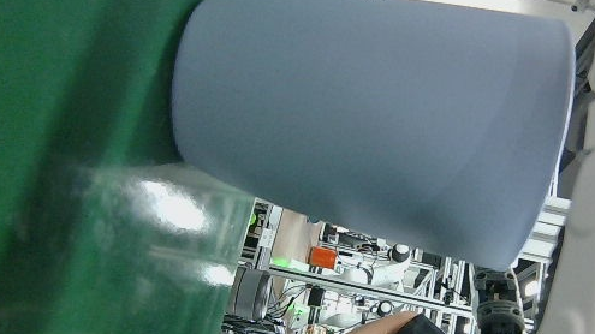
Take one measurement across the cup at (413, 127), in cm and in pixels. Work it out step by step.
Physical span ≈ 10.5 cm
Endpoints: (172, 92), (561, 149)
Span in pixels = √((561 - 172)² + (149 - 92)²) = 393 px
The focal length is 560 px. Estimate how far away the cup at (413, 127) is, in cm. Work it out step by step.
Depth = focal length × physical span / span in pixels = 560 × 10.5 / 393 = 15.0 cm
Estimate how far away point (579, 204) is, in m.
0.10
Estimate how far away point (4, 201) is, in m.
0.10
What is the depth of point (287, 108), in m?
0.14
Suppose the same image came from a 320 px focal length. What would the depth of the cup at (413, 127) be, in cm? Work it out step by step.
Depth = focal length × physical span / span in pixels = 320 × 10.5 / 393 = 8.5 cm
